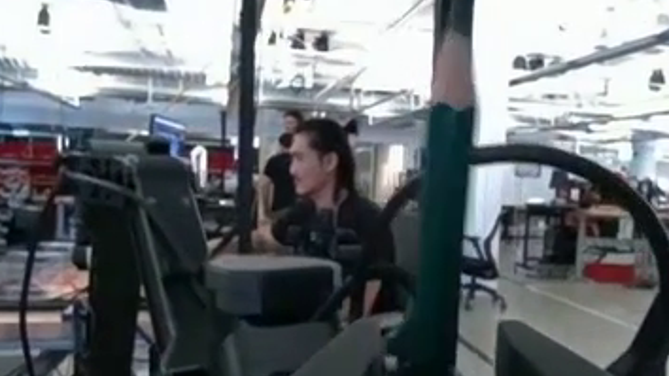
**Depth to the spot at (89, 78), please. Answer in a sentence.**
The distance between the camera and the spot at (89, 78) comes out to 18.4ft.

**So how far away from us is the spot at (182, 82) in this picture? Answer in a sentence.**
From where the picture was taken, the spot at (182, 82) is about 18.4ft away.

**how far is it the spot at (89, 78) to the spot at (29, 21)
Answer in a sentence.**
The actual distance between the spot at (89, 78) and the spot at (29, 21) is close to 2.1ft.

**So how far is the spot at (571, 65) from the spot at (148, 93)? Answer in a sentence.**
From the spot at (571, 65) to the spot at (148, 93) it is 12.1ft.

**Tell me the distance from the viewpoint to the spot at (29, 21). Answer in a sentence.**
The camera depth at the spot at (29, 21) is 18.1ft.

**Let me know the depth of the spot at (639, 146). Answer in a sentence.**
From where the picture was taken, the spot at (639, 146) is about 17.4ft away.

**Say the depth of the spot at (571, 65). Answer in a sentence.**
The distance from the camera to the spot at (571, 65) is 17.1ft.

